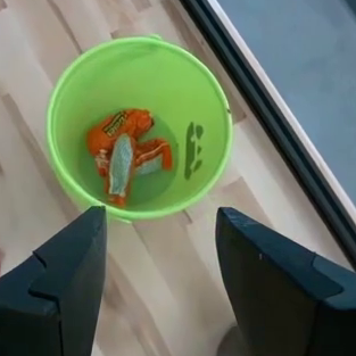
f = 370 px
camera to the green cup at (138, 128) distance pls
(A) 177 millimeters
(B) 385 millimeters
B
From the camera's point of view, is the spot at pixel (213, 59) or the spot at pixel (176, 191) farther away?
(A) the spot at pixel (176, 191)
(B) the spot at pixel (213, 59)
B
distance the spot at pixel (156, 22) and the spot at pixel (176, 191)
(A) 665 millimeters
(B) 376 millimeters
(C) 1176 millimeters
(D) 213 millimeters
D
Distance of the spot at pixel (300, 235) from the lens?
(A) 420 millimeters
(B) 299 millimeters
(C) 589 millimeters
A
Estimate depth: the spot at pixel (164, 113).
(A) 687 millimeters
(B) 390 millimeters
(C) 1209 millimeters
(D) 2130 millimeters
B
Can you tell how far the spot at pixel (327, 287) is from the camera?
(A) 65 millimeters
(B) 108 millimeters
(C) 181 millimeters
A
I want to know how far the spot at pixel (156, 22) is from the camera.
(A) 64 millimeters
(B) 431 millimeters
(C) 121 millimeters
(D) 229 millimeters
B
